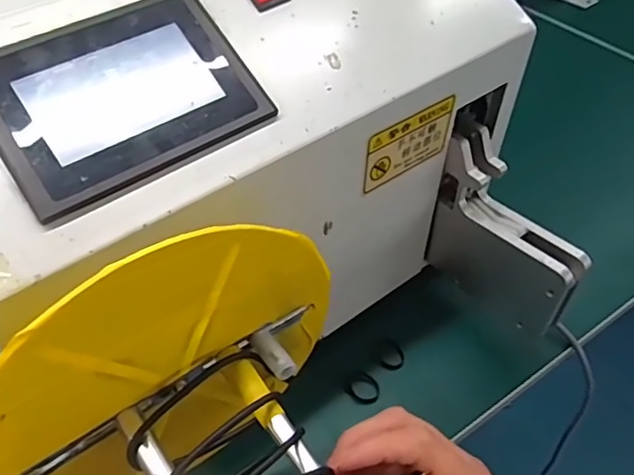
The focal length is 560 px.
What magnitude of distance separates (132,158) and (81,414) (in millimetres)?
127

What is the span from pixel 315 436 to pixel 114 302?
26.9 cm

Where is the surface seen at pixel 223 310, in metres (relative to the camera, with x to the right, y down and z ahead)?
(-0.047, 0.036, 0.277)

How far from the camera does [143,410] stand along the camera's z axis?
0.927 ft

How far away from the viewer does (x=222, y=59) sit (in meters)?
0.32

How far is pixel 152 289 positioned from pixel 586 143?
79.8cm

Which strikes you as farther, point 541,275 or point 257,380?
point 541,275

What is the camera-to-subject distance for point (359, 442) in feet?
0.85

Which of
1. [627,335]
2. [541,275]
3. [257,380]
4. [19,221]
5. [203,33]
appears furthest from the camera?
[627,335]

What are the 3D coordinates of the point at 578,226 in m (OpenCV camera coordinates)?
(0.436, -0.017, 0.955)

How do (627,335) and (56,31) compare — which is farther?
(627,335)

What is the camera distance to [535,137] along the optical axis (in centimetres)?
93.5

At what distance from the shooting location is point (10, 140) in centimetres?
26.8

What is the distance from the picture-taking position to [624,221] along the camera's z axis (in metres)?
0.88

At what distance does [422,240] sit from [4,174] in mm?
339

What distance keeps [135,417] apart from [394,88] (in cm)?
23.9

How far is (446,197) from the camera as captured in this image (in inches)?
17.96

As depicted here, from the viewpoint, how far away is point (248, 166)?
30.1 cm

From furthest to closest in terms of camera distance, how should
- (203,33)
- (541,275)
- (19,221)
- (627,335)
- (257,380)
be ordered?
1. (627,335)
2. (541,275)
3. (203,33)
4. (257,380)
5. (19,221)

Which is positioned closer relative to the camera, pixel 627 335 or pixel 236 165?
pixel 236 165

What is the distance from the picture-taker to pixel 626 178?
2.738ft

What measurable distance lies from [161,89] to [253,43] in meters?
0.07

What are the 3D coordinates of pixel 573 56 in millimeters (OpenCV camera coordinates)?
(374, -265, 840)
